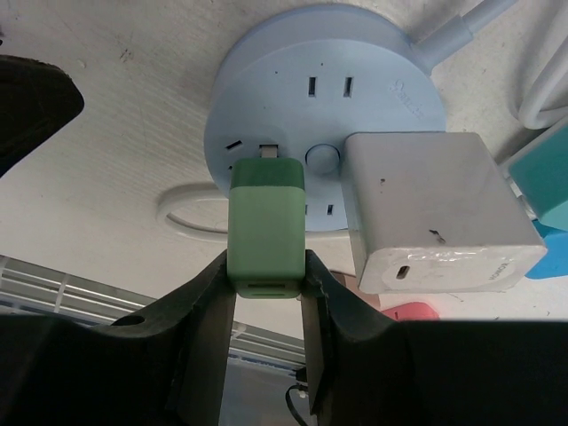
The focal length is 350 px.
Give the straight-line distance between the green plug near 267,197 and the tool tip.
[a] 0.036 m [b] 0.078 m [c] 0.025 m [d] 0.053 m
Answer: a
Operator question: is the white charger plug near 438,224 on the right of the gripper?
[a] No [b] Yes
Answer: b
